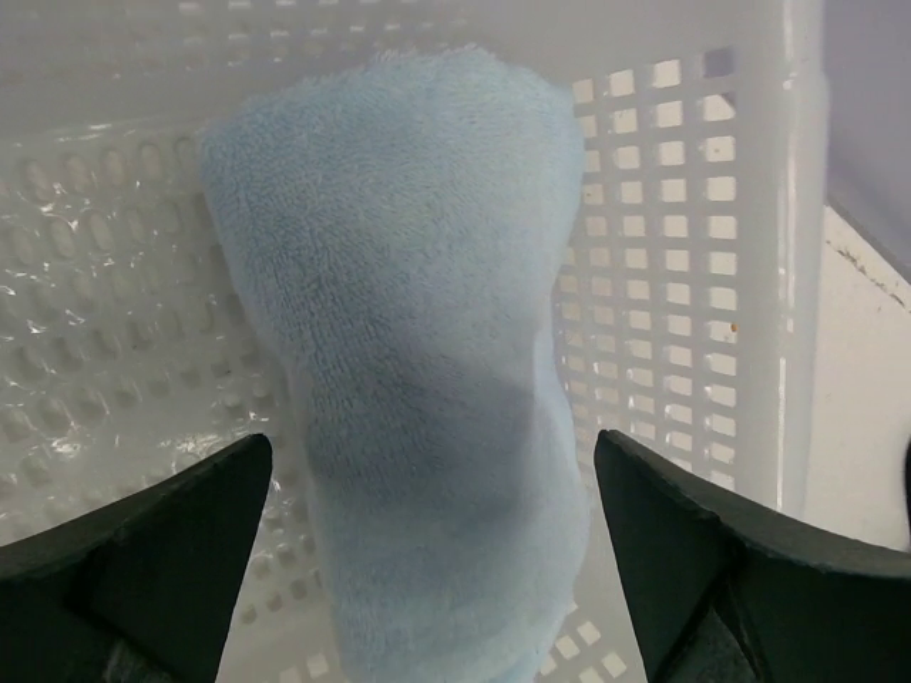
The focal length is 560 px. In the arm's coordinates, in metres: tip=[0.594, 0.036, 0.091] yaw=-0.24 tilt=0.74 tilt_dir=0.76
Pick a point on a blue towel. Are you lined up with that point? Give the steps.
Blue towel: pixel (393, 198)
Going straight down, the gripper lands at: (434, 437)
Error right in the picture ≈ -0.010 m
Error up in the picture ≈ 0.061 m
Picture right, in the arm's axes = (cos(yaw), sin(yaw)) = (cos(-0.24), sin(-0.24)) = (0.971, -0.238)
Picture up, in the arm's axes = (-sin(yaw), cos(yaw)) = (0.238, 0.971)
Move = error right × picture right + error up × picture up = -0.010 × (0.971, -0.238) + 0.061 × (0.238, 0.971) = (0.005, 0.062) m
New position = tip + move = (0.594, 0.036) + (0.005, 0.062) = (0.599, 0.098) m
Length of the move = √(0.005² + 0.062²) = 0.062 m
Lined up (within 0.02 m)? 0.062 ≥ 0.02, so no
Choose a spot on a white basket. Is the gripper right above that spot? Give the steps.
White basket: pixel (134, 370)
Going straight down, the gripper lands at: (434, 437)
Error right in the picture ≈ -0.073 m
Error up in the picture ≈ 0.011 m
Picture right, in the arm's axes = (cos(yaw), sin(yaw)) = (cos(-0.24), sin(-0.24)) = (0.971, -0.238)
Picture up, in the arm's axes = (-sin(yaw), cos(yaw)) = (0.238, 0.971)
Move = error right × picture right + error up × picture up = -0.073 × (0.971, -0.238) + 0.011 × (0.238, 0.971) = (-0.068, 0.028) m
New position = tip + move = (0.594, 0.036) + (-0.068, 0.028) = (0.526, 0.064) m
Length of the move = √((-0.068)² + 0.028²) = 0.074 m
Lined up (within 0.02 m)? 0.074 ≥ 0.02, so no
